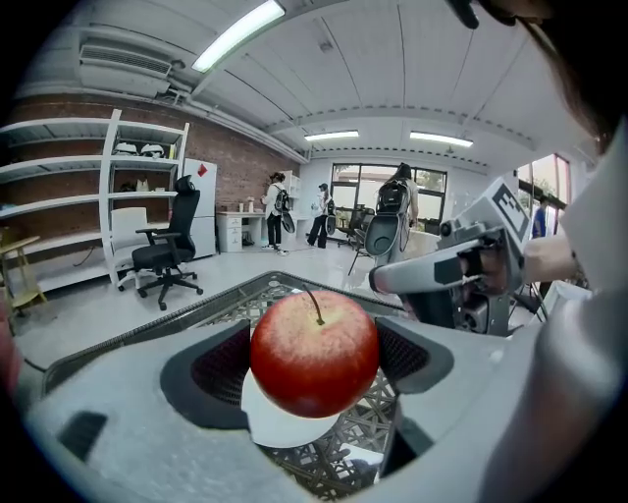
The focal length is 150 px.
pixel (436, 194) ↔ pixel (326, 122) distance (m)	3.54
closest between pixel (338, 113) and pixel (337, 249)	pixel (338, 113)
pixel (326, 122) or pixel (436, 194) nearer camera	pixel (326, 122)
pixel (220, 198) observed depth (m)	2.64
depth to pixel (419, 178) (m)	3.56
